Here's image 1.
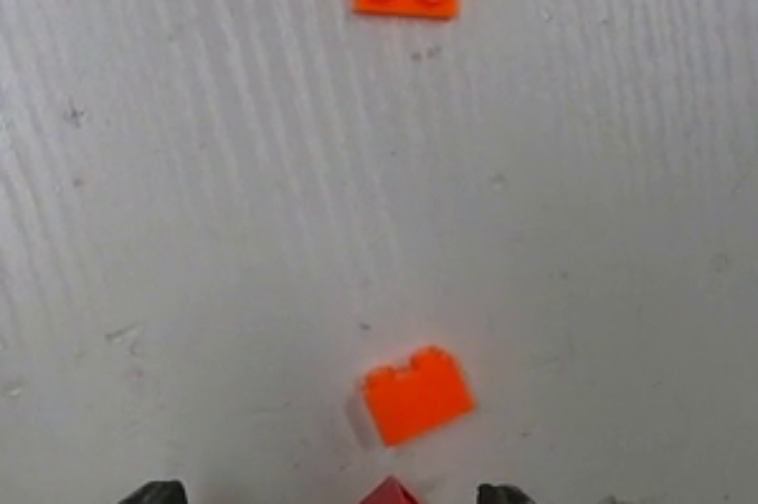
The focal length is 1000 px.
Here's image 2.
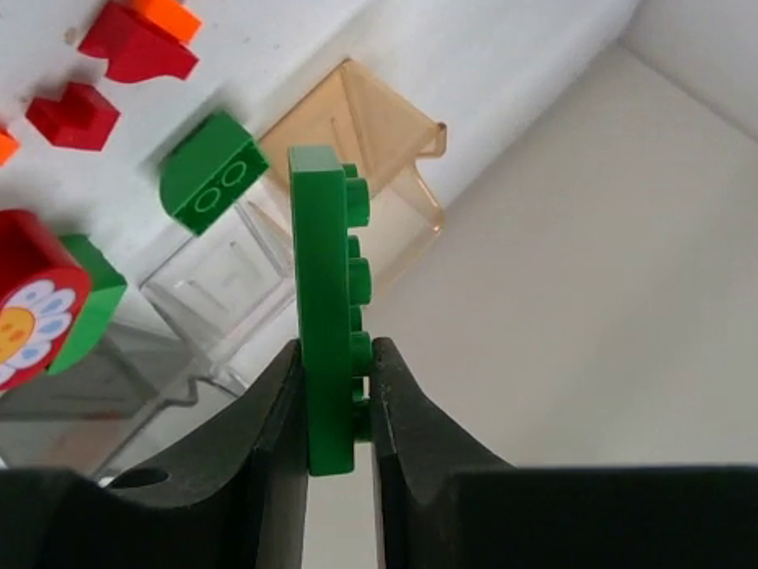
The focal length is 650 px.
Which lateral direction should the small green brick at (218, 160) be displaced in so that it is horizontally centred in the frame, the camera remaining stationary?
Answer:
Right.
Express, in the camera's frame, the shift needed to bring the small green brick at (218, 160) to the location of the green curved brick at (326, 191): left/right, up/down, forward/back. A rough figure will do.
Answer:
Right 5 cm; down 3 cm; back 15 cm.
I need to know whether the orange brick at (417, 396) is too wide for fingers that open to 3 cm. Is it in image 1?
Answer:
No.
